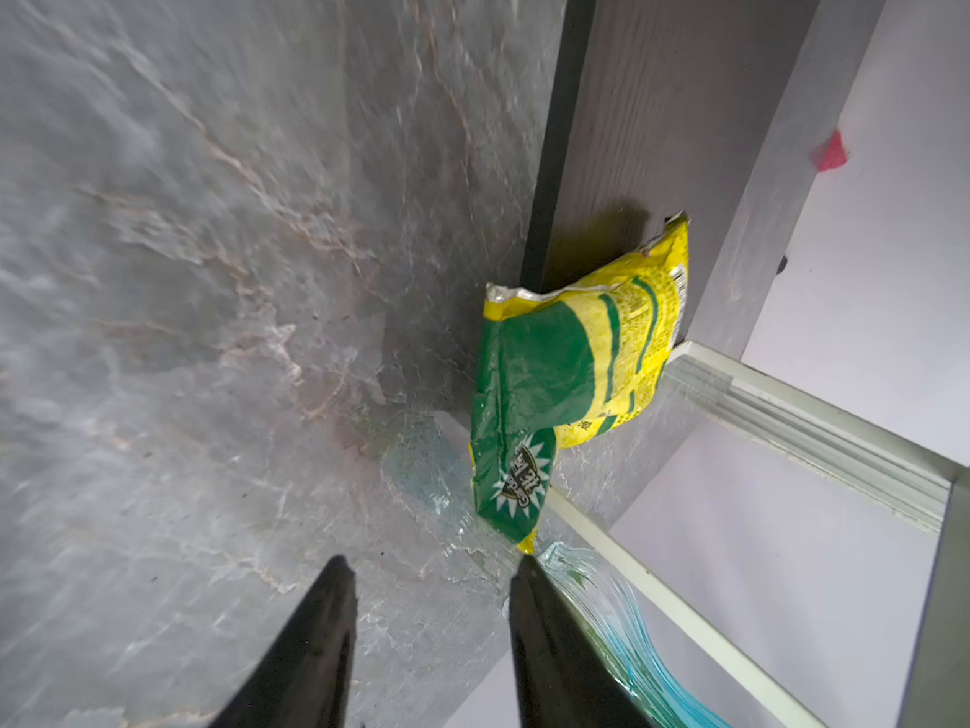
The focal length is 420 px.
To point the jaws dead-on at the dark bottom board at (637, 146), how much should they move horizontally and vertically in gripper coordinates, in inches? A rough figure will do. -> 3 inches to the right, then 3 inches up.
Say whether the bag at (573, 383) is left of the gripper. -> No.
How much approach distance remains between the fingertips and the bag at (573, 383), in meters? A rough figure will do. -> Around 0.07 meters.
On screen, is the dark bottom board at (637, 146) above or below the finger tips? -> Above.
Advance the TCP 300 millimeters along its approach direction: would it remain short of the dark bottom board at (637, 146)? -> No.
